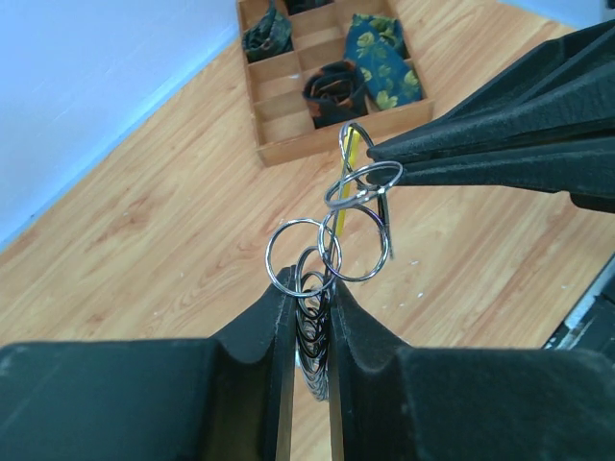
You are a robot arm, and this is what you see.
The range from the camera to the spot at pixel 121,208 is 62cm.
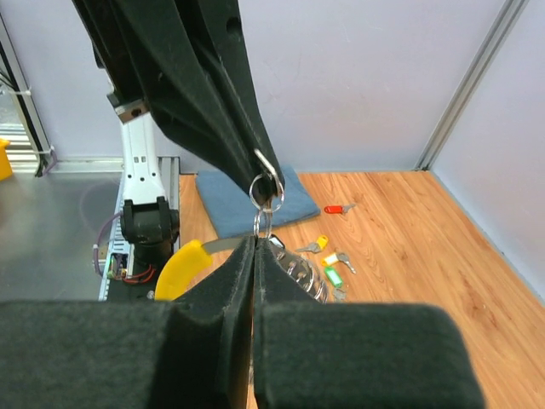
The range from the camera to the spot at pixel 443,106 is 89cm.
